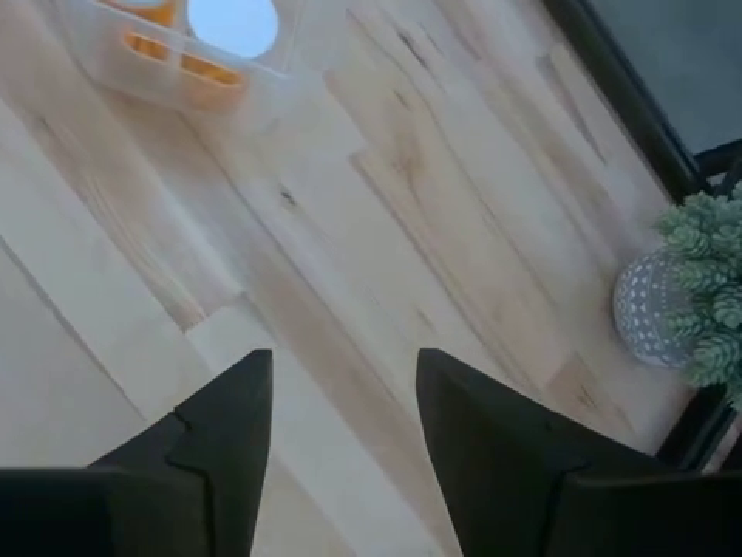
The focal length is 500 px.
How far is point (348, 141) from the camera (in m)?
0.34
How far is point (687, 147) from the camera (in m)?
0.43
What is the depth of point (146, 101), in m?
0.30
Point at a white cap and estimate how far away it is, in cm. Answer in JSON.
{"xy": [232, 23], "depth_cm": 24.4}
